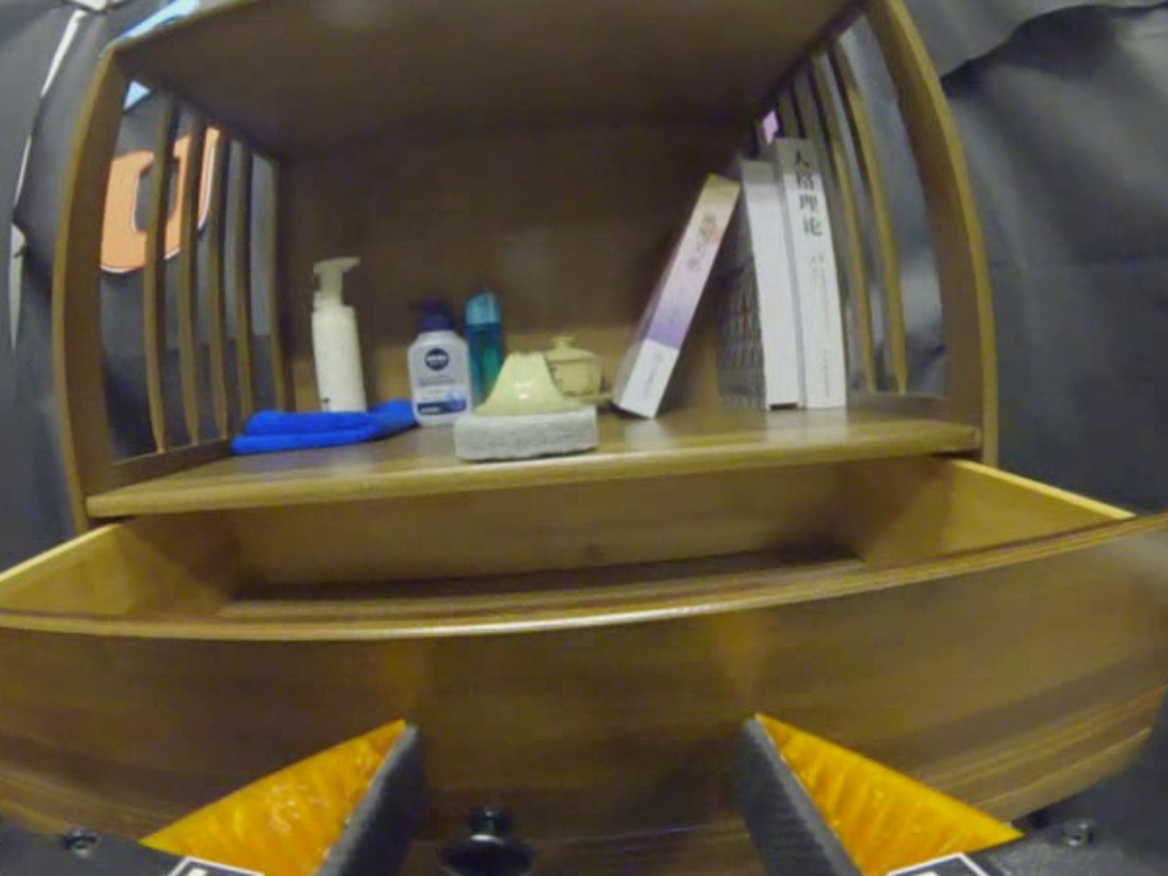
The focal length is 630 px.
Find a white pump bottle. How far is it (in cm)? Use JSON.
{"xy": [335, 339], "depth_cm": 55.5}
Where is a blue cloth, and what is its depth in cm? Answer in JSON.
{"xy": [318, 425], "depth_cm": 50.6}
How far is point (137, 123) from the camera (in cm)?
80.3
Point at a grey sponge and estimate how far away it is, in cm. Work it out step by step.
Pixel: (528, 435)
Endpoints: (468, 411), (584, 401)
Apparent size = √((584 − 468)² + (411 − 401)²) = 116 px
Physical size ≈ 6.2 cm
Depth = focal length × physical size / apparent size = 630 × 6.2 / 116 = 33.7 cm
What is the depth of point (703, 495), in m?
0.45
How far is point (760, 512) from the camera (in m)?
0.45
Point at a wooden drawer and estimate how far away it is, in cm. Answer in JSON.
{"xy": [563, 690], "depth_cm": 13.7}
